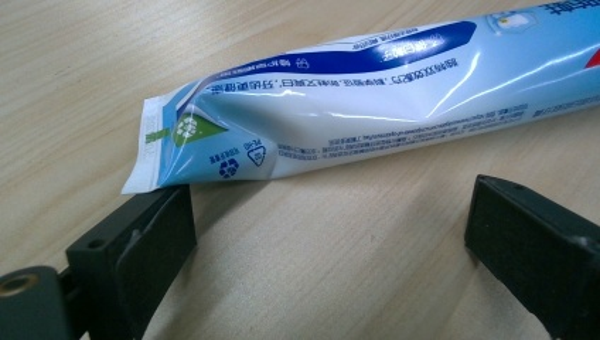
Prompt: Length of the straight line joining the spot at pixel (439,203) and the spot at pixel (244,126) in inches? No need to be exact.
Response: 3

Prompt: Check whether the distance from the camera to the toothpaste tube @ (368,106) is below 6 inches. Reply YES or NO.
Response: YES.

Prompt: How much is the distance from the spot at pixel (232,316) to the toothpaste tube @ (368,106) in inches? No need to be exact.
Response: 3

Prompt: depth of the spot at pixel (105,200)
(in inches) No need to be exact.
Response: 4

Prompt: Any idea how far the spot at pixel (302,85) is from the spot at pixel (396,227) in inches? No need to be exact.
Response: 2

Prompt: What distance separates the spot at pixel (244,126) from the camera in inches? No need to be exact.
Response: 4

